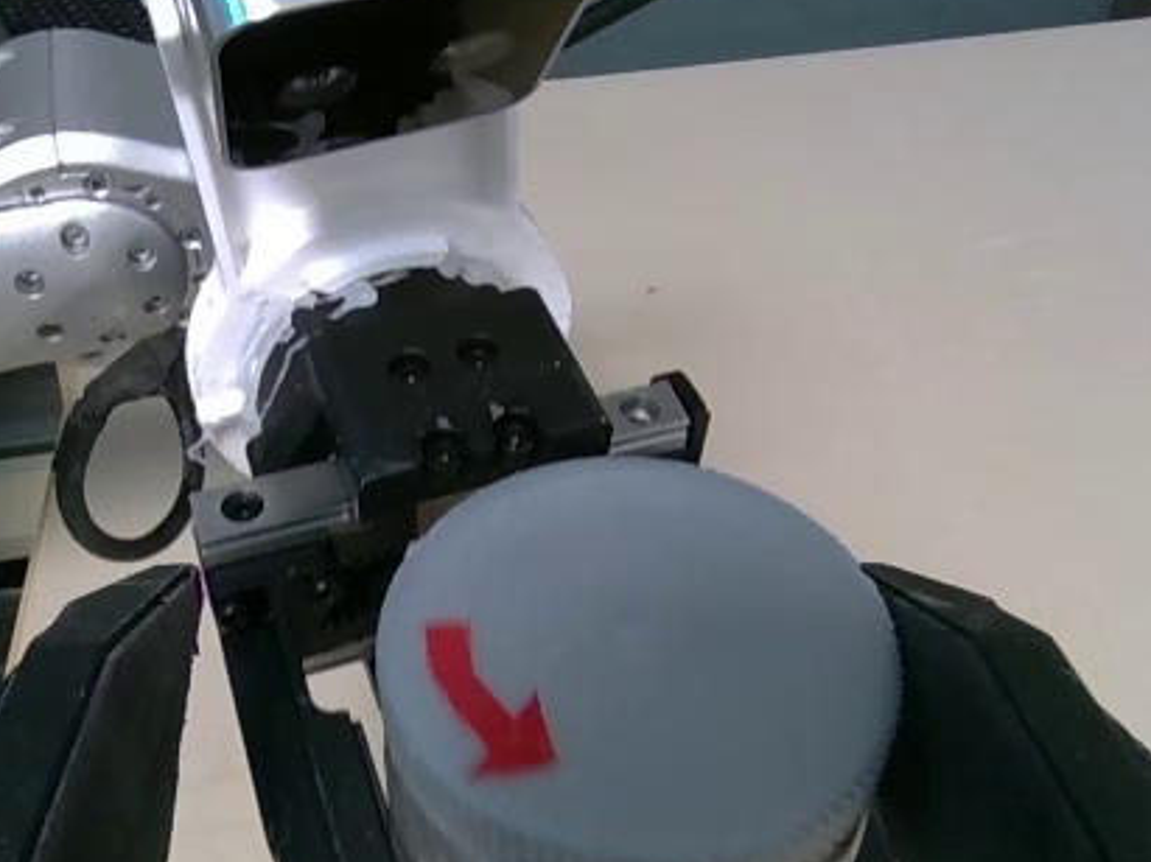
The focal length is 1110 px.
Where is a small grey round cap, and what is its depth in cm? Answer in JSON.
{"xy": [645, 681], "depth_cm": 10.8}
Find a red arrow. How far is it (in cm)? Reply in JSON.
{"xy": [519, 748], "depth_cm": 10.4}
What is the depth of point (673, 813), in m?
0.098
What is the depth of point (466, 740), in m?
0.105
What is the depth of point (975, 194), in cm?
52.3
